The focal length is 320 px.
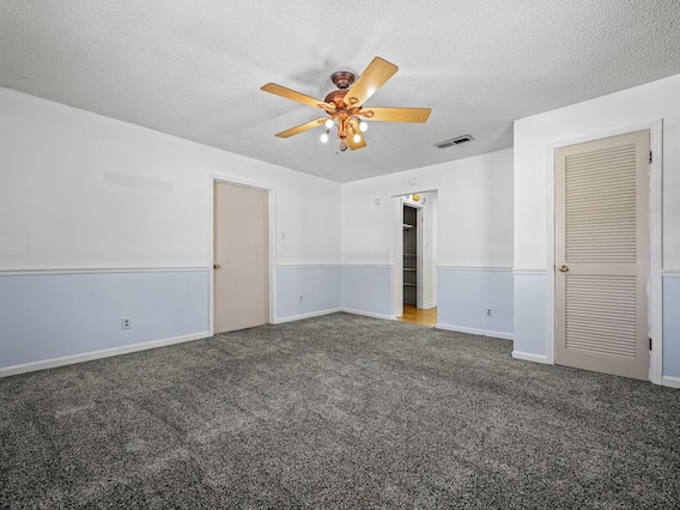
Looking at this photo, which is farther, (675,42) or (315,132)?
(315,132)

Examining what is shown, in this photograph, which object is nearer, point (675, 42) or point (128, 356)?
point (675, 42)

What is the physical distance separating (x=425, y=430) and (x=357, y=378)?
86cm

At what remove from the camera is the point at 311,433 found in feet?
5.95

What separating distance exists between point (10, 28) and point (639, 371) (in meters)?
5.18

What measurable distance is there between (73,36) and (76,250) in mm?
1875

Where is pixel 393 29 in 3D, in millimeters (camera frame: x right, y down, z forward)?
(320, -1378, 1960)

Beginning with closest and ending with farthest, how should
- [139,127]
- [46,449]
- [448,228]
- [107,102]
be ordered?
1. [46,449]
2. [107,102]
3. [139,127]
4. [448,228]

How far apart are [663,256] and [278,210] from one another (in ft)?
13.9

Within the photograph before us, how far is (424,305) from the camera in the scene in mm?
6319

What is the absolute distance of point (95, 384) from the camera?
243 cm

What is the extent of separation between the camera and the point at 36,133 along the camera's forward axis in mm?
2736

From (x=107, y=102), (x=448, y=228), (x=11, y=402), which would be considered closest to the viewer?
(x=11, y=402)

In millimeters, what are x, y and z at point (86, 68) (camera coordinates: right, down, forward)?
(-1921, -1410, 2319)

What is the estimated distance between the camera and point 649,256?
2.71 metres

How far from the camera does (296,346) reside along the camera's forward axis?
3.60m

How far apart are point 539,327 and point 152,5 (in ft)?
13.0

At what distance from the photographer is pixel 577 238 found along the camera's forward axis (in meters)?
3.02

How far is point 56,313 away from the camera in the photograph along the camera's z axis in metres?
2.83

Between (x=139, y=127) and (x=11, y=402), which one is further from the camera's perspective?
(x=139, y=127)

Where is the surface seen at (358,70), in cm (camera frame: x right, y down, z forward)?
(13, -136, 235)

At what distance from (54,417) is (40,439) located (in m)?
0.28

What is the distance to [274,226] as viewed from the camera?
190 inches
